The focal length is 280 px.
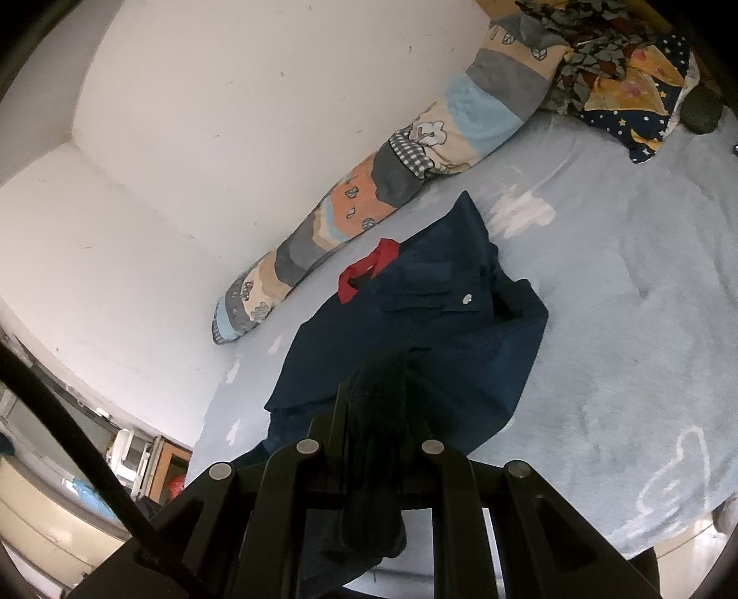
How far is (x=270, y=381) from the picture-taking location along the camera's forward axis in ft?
2.39

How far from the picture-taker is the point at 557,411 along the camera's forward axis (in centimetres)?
19.7

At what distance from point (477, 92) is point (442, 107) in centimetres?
11.4

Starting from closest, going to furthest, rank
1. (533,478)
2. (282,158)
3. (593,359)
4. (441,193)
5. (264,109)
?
(533,478), (593,359), (441,193), (264,109), (282,158)

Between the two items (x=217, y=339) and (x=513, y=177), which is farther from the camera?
(x=217, y=339)

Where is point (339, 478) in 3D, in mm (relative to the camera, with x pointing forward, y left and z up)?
(72, 7, -47)

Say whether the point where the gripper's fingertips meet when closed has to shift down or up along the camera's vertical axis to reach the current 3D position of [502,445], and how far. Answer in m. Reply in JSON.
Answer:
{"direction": "down", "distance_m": 0.083}

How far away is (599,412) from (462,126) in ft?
2.07

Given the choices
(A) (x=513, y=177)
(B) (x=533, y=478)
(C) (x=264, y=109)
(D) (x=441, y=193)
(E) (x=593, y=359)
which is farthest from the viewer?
(C) (x=264, y=109)

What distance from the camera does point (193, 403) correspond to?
1.08 meters

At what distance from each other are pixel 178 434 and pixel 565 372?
4.375 feet

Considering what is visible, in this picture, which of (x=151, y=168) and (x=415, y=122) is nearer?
(x=415, y=122)

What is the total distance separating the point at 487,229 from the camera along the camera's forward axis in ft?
1.33

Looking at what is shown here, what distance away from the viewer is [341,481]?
72 millimetres

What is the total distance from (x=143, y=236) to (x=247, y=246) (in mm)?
649

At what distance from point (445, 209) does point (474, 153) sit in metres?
0.17

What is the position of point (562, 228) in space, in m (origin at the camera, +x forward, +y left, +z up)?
(0.288, -0.257, 0.114)

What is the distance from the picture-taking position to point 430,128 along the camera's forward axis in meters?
0.58

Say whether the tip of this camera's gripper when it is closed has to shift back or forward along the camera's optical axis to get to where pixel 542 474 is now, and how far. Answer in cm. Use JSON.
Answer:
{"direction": "forward", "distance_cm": 4.5}

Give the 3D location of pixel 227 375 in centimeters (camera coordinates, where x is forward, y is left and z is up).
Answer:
(113.2, 60.4, -26.0)

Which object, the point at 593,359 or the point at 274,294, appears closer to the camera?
the point at 593,359

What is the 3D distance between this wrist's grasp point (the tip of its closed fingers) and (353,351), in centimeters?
34.1

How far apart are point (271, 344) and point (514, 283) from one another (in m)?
0.79

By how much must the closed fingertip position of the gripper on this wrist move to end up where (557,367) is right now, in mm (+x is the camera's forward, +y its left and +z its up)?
(89, -180, -11)

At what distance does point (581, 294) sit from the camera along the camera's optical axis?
231 millimetres

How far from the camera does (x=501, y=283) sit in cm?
30.8

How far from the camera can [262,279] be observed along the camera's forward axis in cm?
104.6
